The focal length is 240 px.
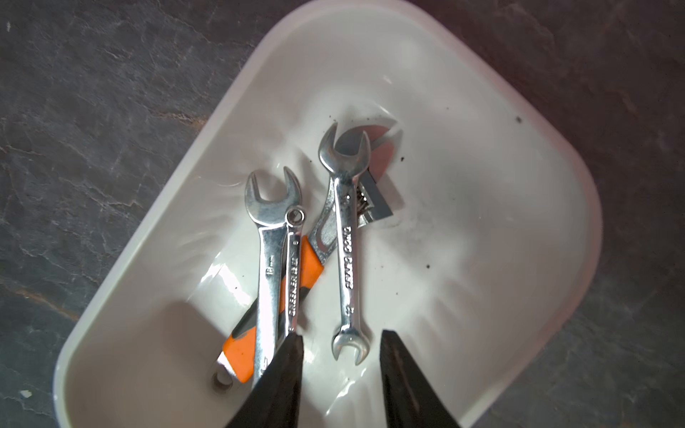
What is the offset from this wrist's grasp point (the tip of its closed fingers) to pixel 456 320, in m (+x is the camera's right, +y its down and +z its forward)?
(0.065, 0.005, 0.037)

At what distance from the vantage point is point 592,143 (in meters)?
0.159

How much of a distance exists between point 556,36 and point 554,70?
1.9 cm

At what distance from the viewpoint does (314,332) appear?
17.6 cm

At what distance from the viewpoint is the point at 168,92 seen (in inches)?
6.51

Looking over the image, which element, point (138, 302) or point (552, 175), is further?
point (138, 302)

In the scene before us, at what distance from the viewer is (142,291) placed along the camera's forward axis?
135 millimetres

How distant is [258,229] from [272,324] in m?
0.059

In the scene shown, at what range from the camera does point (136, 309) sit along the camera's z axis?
0.457 feet

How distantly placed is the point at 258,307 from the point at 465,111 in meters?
0.158

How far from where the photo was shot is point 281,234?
0.152 meters

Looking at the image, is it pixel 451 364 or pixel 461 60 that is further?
pixel 451 364

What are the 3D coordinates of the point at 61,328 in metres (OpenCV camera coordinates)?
(-0.213, 0.084, 0.184)

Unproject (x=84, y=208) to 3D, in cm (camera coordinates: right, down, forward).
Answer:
(-18.5, -0.2, 17.5)

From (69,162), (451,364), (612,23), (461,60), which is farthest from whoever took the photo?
(69,162)

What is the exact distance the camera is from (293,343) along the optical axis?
87 mm

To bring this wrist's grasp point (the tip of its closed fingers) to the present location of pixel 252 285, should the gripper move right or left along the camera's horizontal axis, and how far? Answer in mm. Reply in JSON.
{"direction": "left", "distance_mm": 62}

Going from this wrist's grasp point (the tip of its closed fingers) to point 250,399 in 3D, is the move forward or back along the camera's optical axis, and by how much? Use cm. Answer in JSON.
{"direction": "back", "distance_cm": 3.1}

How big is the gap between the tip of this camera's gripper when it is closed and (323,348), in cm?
9.3

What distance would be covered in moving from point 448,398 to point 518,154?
109mm

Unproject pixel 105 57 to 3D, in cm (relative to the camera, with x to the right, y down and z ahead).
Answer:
(-16.0, -9.8, 16.5)

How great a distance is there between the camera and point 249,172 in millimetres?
151

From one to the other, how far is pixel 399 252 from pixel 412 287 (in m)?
0.025

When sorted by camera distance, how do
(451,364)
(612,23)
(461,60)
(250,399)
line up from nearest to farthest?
(250,399)
(461,60)
(451,364)
(612,23)

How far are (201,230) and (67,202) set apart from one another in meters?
0.119

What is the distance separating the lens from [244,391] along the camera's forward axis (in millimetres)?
167
